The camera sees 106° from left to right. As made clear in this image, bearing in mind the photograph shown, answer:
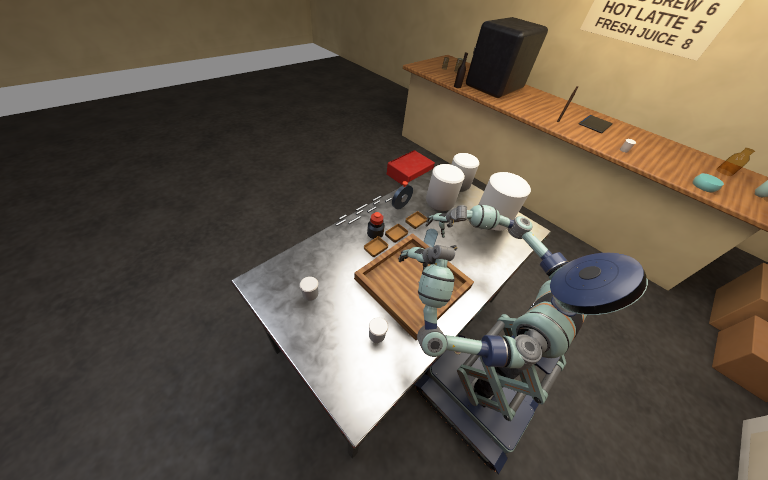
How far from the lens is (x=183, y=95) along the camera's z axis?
4.56m

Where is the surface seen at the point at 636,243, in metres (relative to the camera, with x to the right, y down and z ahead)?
(2.463, 0.034, 2.830)

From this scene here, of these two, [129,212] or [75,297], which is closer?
[75,297]

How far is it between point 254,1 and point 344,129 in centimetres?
385.0

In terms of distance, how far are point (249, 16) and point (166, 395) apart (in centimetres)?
683.2

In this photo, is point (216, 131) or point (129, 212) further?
point (216, 131)

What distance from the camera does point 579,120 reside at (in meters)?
3.02

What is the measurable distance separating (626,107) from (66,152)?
21.684 feet

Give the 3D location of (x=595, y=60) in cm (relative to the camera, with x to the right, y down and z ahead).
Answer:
(253.5, -215.2, 347.8)

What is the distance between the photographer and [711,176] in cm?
234.3

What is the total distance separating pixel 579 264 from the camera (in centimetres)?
104.9

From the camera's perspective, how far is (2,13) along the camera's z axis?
385.3cm

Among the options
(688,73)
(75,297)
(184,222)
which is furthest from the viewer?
(688,73)

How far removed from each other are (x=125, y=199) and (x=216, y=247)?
123.1cm

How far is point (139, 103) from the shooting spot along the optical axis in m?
4.27

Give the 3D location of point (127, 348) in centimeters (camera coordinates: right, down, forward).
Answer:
(-177.8, 75.2, 201.1)

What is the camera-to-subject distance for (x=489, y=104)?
10.197ft

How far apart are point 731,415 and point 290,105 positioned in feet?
19.32

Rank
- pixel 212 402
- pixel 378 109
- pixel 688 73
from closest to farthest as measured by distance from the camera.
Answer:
1. pixel 212 402
2. pixel 688 73
3. pixel 378 109

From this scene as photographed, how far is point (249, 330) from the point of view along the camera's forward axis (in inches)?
85.68

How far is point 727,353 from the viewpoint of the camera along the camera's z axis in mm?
2292

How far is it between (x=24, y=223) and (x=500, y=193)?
159.40 inches
